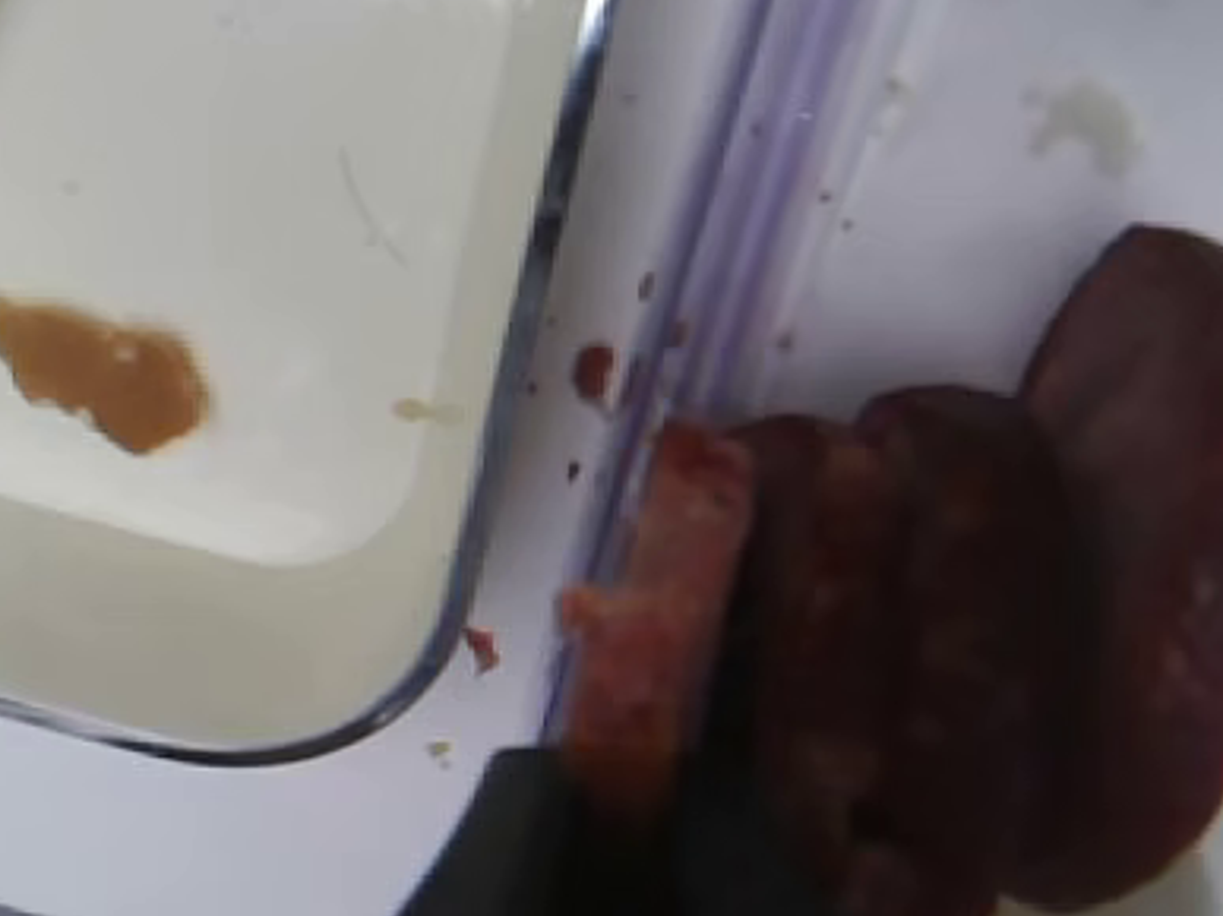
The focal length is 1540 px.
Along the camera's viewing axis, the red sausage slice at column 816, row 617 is 12.2 centimetres out.
